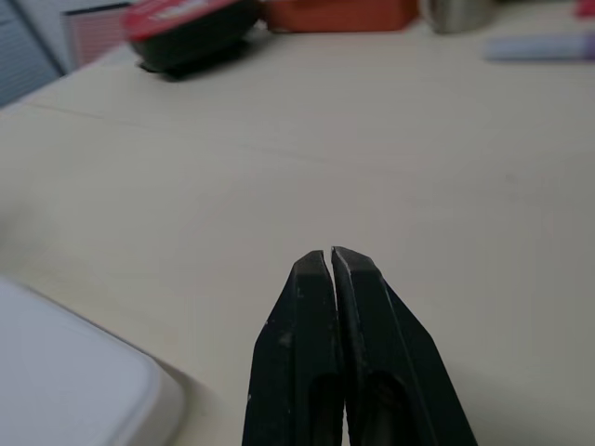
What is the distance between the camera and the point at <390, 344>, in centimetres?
6.3 centimetres.
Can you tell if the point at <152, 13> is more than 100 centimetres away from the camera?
No.
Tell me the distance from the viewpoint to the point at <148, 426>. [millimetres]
146 millimetres.
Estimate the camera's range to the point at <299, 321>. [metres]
0.067 metres.
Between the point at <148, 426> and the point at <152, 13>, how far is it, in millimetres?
552 millimetres.
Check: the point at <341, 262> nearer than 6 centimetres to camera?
No.
